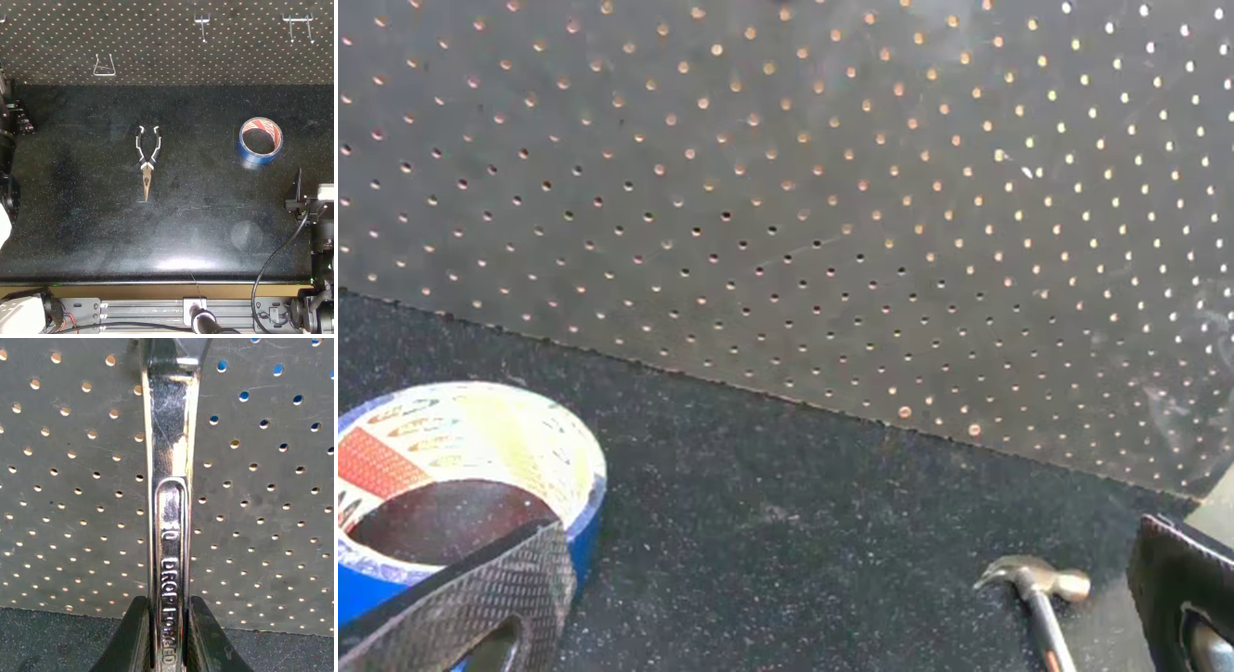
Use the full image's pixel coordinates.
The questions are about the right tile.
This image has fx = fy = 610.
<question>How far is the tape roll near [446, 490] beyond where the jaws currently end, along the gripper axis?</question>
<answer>Still 11.4 cm.</answer>
